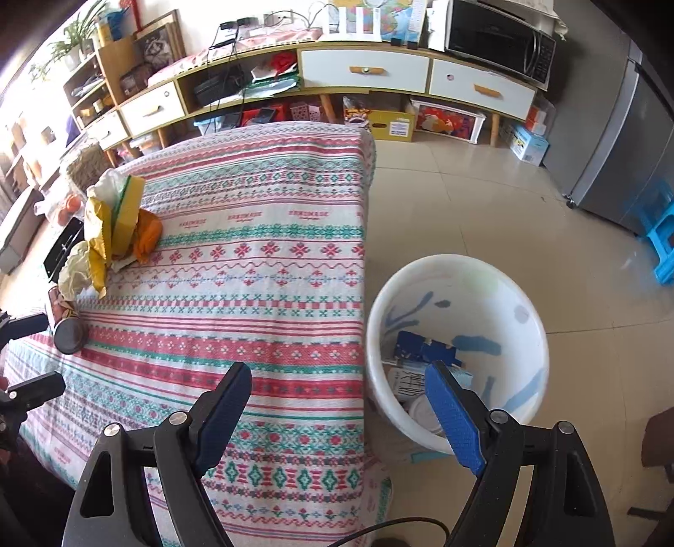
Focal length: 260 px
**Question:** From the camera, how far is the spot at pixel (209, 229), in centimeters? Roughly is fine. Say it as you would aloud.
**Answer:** Twenty-six centimetres.

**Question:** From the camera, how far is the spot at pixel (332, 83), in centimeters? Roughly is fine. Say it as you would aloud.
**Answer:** Seventy-four centimetres.

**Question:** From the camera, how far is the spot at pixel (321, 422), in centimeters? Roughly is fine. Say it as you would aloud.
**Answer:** Seventeen centimetres.

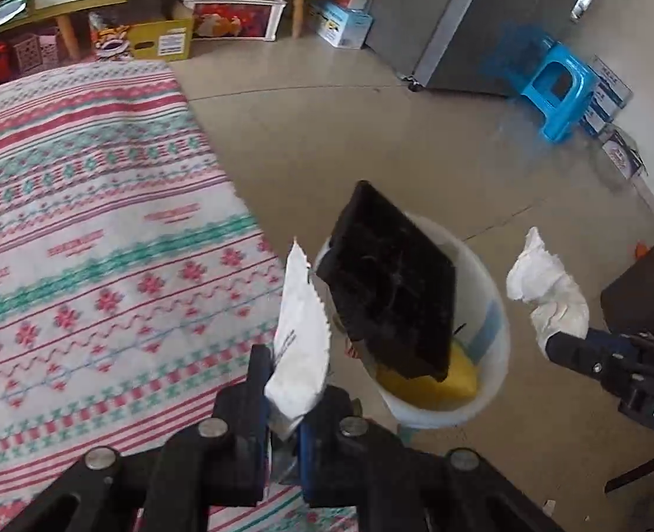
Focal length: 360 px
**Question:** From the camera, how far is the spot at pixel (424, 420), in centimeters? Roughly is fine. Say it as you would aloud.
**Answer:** Twenty-two centimetres.

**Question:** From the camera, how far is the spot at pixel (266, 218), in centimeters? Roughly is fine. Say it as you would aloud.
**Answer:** Sixty-six centimetres.

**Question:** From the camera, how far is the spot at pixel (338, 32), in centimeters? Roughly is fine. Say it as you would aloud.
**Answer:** One hundred fifteen centimetres.

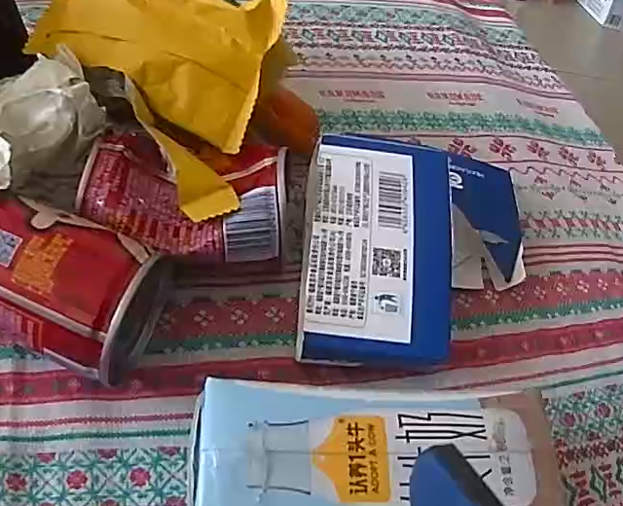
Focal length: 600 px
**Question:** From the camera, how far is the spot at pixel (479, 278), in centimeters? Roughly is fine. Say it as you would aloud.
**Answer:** Twenty-seven centimetres.

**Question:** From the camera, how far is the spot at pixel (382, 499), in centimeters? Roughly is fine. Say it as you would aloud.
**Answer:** Sixteen centimetres.

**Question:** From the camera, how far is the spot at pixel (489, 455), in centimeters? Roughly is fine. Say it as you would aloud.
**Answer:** Eighteen centimetres.

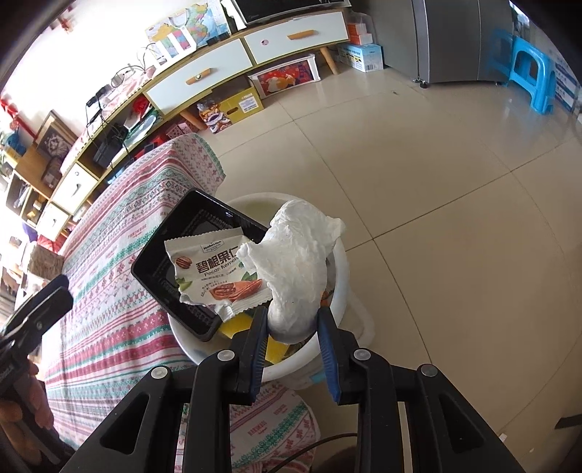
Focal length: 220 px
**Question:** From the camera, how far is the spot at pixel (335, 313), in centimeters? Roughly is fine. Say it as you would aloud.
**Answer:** Sixteen centimetres.

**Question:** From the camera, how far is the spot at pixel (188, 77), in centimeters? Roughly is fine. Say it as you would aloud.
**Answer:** Sixty-seven centimetres.

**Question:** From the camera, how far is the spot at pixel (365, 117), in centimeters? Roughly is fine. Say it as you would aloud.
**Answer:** Sixty-eight centimetres.

